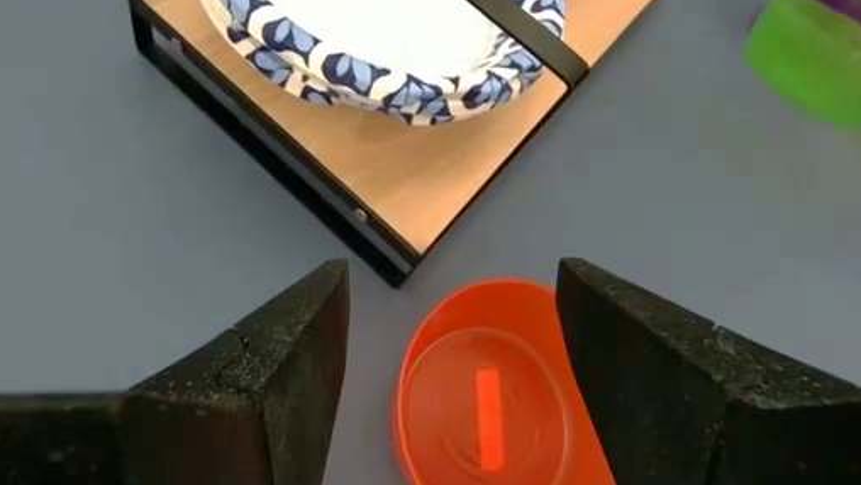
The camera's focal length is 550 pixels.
> My fingers vs the red bowl at [494, 402]: how far apart, left to right (metres)? No need to be exact. Use a full sentence.
The horizontal offset in the image from the tool tip to the red bowl at [494, 402] is 0.04m right.
> How far must I push the gripper forward so the fingertips line up with the red bowl at [494, 402] (metres)? No need to be exact. Use a full sentence.
In the gripper's forward direction, the gap from the tips to the red bowl at [494, 402] measures 0.13m.
